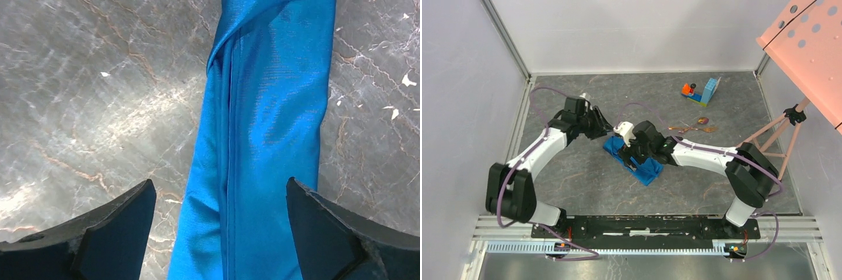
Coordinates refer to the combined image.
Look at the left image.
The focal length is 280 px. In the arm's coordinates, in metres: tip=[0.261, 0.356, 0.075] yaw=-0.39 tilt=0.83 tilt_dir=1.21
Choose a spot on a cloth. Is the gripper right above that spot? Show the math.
Cloth: at (218, 186)
Spot straight below the gripper: (223, 173)
Offset right in the image ≈ -0.003 m
Offset up in the image ≈ -0.010 m
Image right, in the arm's axes = (cos(yaw), sin(yaw)) = (cos(-0.39), sin(-0.39)) = (0.925, -0.380)
Image up, in the arm's axes = (-sin(yaw), cos(yaw)) = (0.380, 0.925)
Move = offset right × image right + offset up × image up = -0.003 × (0.925, -0.380) + (-0.010) × (0.380, 0.925) = (-0.007, -0.008) m
New position = tip + move = (0.261, 0.356) + (-0.007, -0.008) = (0.254, 0.348) m
Length of the move = √((-0.007)² + (-0.008)²) = 0.011 m
Lined up (within 0.02 m)? 0.011 < 0.02, so yes
